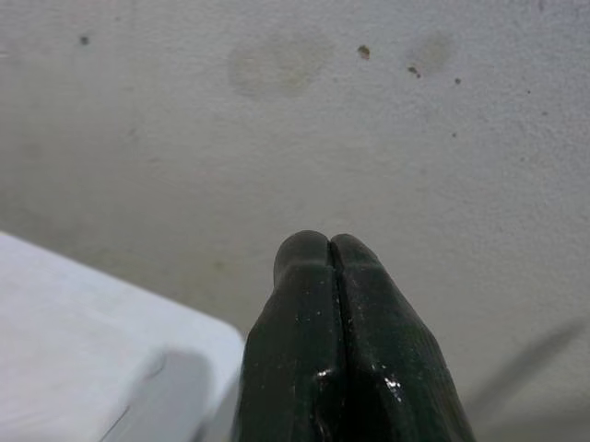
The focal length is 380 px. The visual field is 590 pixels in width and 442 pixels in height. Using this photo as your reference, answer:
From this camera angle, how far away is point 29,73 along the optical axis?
0.327 meters

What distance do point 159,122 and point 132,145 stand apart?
0.039m

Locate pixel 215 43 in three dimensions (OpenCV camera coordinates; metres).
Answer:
(-0.059, -0.126, 0.266)

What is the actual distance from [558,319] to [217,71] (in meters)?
0.307

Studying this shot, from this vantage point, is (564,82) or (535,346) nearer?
(564,82)

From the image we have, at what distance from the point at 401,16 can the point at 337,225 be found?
0.147m

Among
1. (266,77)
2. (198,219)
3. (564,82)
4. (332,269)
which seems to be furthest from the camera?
(198,219)

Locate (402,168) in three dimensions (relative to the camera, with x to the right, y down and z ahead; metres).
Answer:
(0.072, -0.036, 0.259)

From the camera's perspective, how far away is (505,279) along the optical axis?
0.269 m

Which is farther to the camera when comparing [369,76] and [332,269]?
[369,76]

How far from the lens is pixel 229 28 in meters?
0.259

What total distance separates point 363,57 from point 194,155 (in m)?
0.154

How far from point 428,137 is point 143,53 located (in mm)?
220

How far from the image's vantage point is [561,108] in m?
0.216

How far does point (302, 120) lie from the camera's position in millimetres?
269

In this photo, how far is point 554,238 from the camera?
0.247 meters

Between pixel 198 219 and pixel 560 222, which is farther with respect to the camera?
pixel 198 219

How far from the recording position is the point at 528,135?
0.743ft

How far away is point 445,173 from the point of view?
25.1 cm

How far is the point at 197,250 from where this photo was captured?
0.357 meters

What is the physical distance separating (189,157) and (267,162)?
0.231ft

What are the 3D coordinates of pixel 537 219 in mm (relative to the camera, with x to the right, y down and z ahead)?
(157, 0, 245)

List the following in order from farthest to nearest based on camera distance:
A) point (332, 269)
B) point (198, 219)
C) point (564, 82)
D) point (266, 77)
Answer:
point (198, 219), point (266, 77), point (564, 82), point (332, 269)
